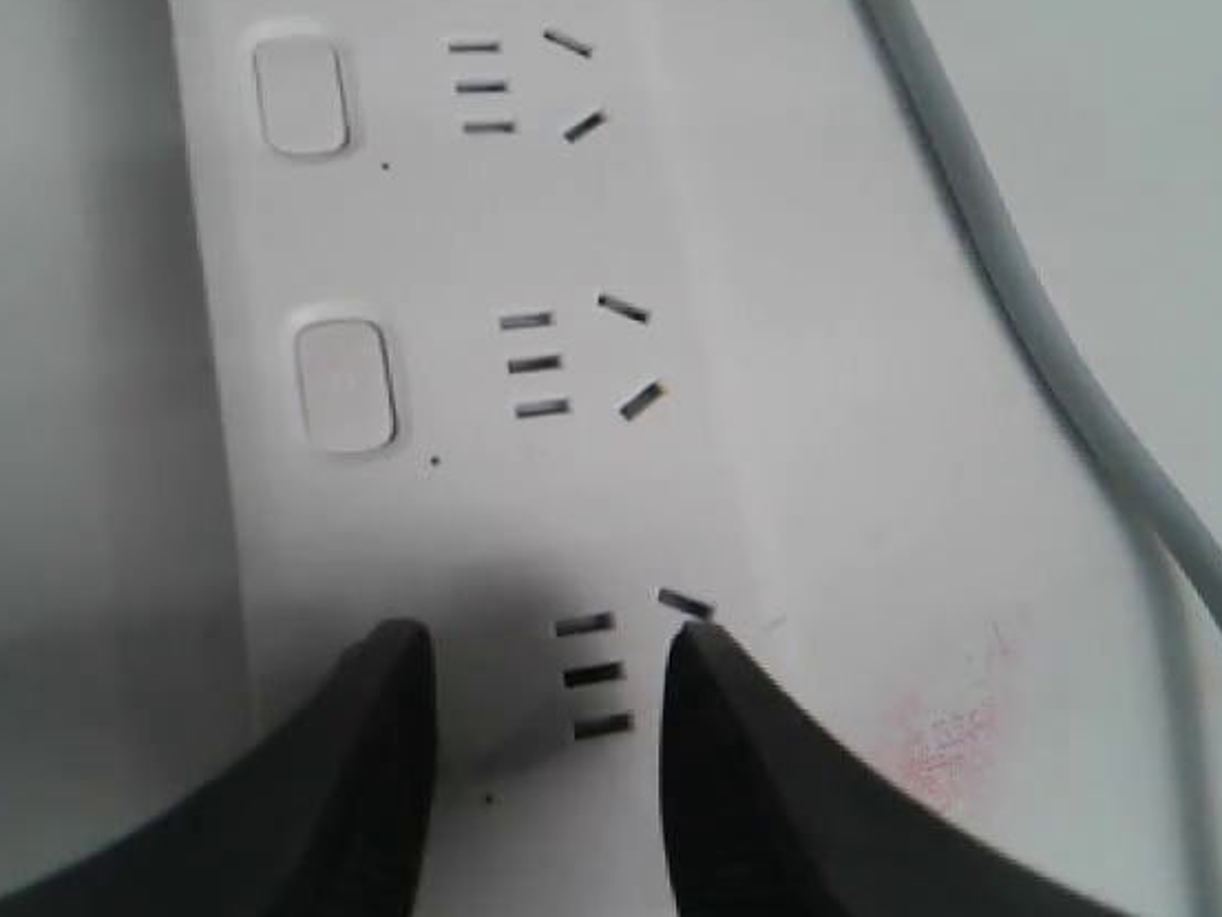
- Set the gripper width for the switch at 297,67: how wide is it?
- 1.1 cm.
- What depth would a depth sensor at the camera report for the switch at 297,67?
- 16.0 cm.
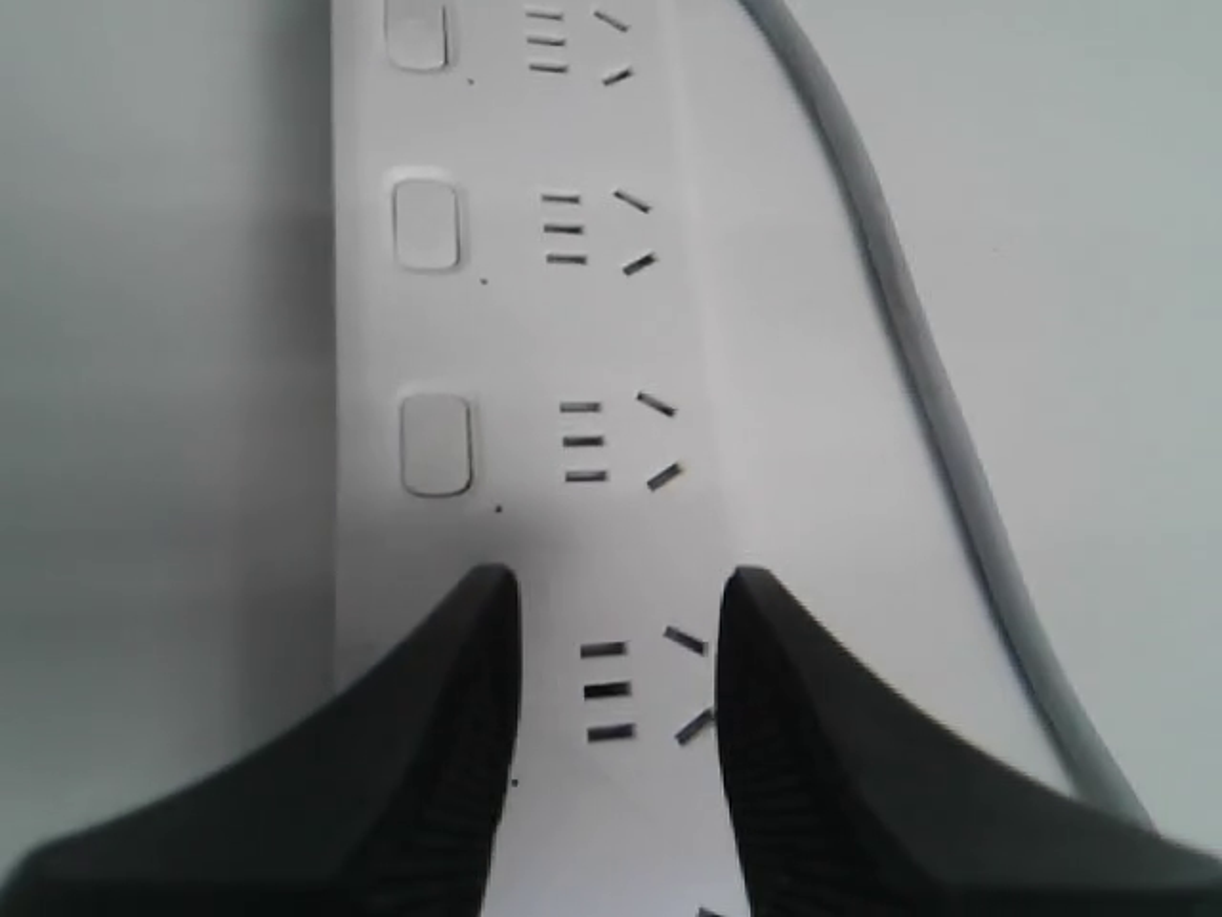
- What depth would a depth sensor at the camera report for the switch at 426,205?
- 17.3 cm.
